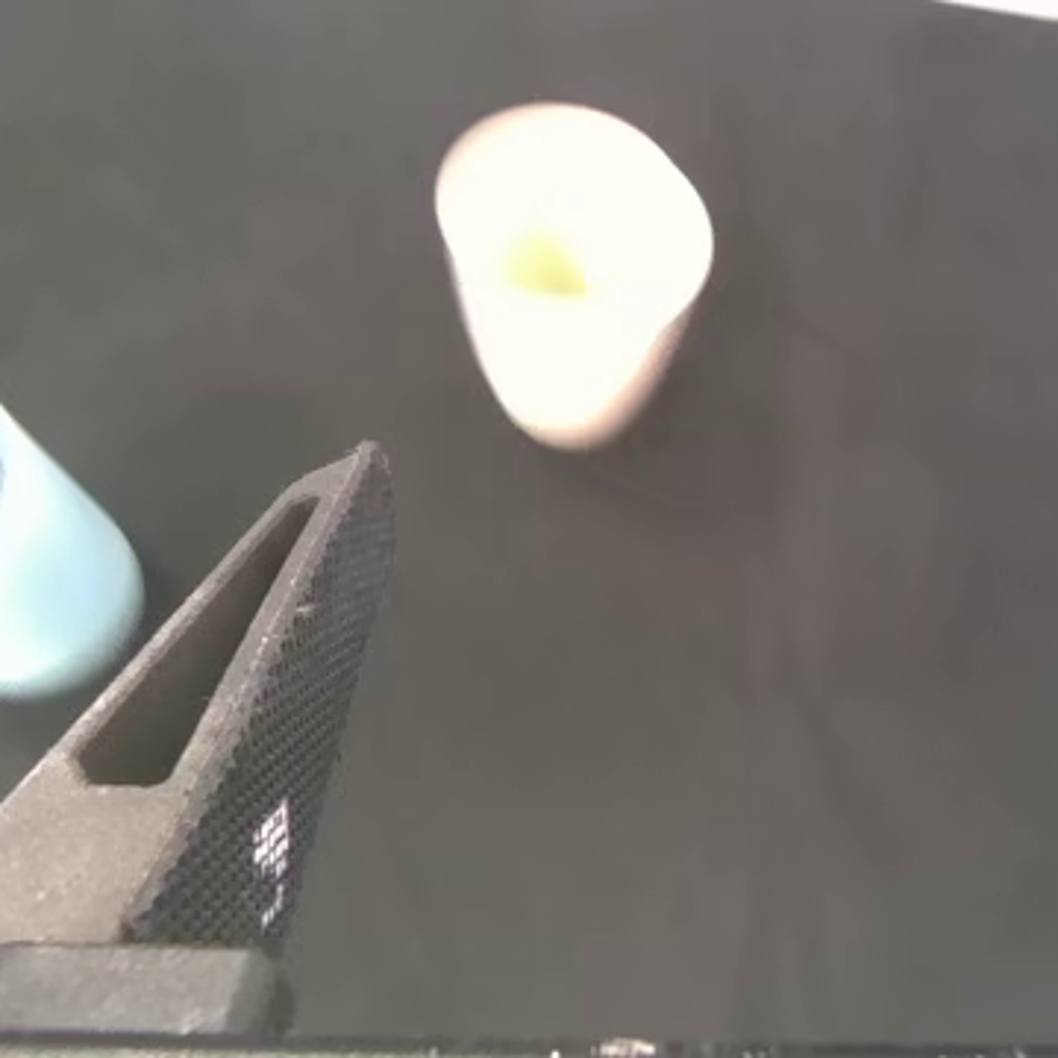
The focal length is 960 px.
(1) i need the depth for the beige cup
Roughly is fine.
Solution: Roughly 13 inches.
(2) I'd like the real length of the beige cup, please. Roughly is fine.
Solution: My estimate is 5 inches.
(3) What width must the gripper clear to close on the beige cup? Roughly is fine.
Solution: roughly 3 inches
